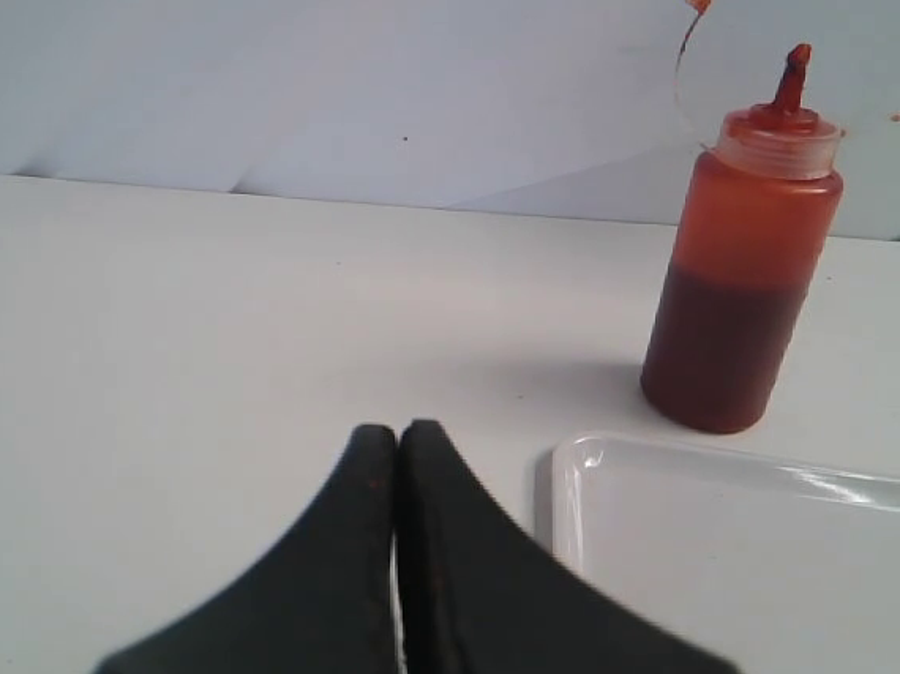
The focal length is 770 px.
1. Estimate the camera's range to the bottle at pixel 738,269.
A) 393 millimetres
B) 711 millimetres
A) 393 millimetres
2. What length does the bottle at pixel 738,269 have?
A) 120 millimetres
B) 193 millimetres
B) 193 millimetres
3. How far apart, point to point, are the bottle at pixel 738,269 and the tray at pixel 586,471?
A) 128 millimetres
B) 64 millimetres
A) 128 millimetres
